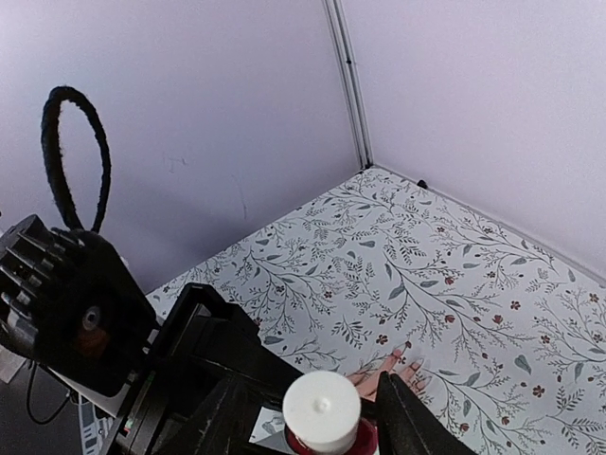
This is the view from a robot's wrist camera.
Is the distance from the camera to the spot at <135, 263> smaller than the distance from the camera to the spot at <95, 392>? -> No.
More than 20 cm between the camera and the spot at <356, 382>? -> Yes.
Would you say the spot at <258, 129> sits under 50 cm away from the camera? -> No.
Checking: how far is the spot at <283, 249> from the spot at <135, 263>? -> Around 34.2 cm.
How far back from the lens is the spot at <338, 72>? -> Around 72.9 cm.
which is nearer, the spot at <283, 249> or the spot at <550, 180> -> The spot at <550, 180>.
what's the real distance the spot at <356, 382> to the spot at <550, 180> -> Around 44.1 cm.
